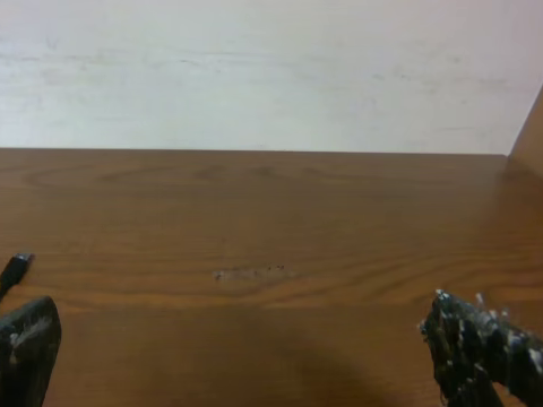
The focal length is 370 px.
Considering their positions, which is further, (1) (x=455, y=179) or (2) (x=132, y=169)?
(1) (x=455, y=179)

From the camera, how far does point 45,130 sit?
21.00 inches

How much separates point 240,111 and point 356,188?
0.21 meters

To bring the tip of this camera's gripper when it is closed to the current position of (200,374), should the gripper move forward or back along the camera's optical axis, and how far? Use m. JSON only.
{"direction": "forward", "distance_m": 0.166}

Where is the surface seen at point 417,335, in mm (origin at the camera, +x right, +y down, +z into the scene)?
(120, 109, 315)

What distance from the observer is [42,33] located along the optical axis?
0.47m

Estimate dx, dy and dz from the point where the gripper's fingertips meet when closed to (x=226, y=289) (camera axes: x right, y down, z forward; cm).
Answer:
(-3.2, 4.5, 23.9)

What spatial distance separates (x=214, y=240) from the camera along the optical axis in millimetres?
394

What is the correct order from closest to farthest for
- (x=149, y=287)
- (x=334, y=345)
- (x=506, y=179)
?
(x=334, y=345) < (x=149, y=287) < (x=506, y=179)

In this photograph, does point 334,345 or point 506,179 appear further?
point 506,179

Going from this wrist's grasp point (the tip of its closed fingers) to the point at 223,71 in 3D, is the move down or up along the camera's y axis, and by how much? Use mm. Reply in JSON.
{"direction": "up", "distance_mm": 229}

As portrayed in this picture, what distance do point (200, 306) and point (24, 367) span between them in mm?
244

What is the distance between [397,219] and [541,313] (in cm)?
16.5

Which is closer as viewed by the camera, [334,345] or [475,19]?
[334,345]

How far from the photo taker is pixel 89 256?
1.152 feet

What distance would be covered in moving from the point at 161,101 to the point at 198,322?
0.37 metres

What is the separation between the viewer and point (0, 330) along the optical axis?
2.77 inches

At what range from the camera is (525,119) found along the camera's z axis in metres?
0.67

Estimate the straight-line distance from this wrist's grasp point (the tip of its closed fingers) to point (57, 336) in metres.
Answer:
0.05

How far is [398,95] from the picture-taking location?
60.9cm

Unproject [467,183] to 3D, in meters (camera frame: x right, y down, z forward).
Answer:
(0.291, -0.030, 0.577)

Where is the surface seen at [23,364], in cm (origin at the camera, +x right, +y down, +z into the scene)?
(-5.4, 3.5, 7.4)

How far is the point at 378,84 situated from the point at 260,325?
0.44 metres

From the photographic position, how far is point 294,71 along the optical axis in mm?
558

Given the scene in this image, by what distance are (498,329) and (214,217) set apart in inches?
14.65

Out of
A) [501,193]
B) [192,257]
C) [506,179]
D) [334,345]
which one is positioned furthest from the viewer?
[506,179]

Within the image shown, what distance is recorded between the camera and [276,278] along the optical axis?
13.95 inches
